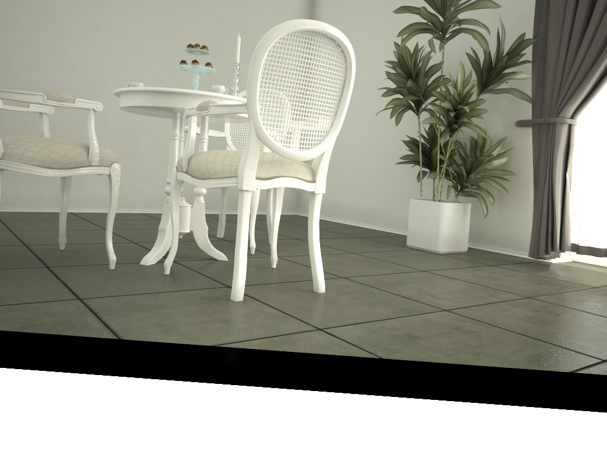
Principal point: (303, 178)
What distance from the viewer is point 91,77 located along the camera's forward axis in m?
4.62

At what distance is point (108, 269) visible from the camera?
234cm

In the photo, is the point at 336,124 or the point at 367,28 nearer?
the point at 336,124

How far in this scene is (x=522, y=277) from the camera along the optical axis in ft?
9.47

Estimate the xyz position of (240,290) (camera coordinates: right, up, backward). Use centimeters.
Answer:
(-23, -42, -195)

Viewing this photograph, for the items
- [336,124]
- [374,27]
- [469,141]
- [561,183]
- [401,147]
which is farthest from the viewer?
[374,27]

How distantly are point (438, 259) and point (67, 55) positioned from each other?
137 inches

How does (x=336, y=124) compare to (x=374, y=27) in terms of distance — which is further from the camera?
(x=374, y=27)

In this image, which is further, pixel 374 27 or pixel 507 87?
pixel 374 27

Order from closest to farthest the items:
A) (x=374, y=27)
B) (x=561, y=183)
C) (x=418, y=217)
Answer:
(x=561, y=183) < (x=418, y=217) < (x=374, y=27)

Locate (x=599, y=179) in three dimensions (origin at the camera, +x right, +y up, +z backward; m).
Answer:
(1.86, -0.01, -3.29)

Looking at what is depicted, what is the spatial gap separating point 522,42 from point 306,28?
6.95 feet

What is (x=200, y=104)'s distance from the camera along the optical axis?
6.82 ft

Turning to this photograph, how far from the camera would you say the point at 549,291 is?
256 cm

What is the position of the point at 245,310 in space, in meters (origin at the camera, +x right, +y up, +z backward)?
(-0.20, -0.46, -1.82)

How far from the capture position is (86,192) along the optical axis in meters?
4.64

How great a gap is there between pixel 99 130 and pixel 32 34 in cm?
94

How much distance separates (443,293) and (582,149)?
1753mm

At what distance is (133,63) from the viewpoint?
190 inches

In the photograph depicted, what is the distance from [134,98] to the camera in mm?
2428

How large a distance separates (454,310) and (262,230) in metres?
2.39

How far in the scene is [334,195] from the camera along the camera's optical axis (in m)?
5.49

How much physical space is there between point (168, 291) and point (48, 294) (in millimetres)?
415
